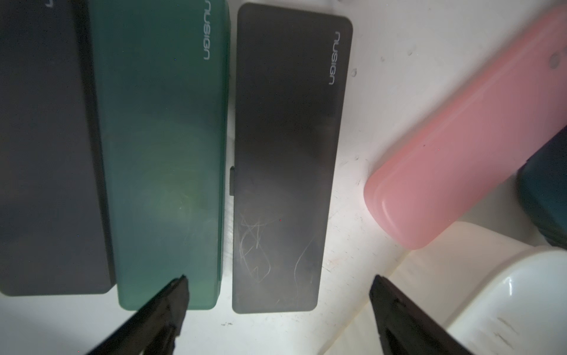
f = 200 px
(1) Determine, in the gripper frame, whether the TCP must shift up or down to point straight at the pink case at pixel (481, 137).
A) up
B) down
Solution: A
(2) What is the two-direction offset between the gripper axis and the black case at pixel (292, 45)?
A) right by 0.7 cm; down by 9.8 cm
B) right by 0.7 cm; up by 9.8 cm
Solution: B
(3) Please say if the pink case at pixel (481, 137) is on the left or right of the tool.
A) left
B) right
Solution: B
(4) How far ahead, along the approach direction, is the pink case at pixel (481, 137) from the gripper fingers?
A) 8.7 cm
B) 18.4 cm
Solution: A
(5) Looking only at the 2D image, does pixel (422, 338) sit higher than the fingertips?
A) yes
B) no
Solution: B
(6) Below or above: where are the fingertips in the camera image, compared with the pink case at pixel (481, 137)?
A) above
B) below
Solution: B
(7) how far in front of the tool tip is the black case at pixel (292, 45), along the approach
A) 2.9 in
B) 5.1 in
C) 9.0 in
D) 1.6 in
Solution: A
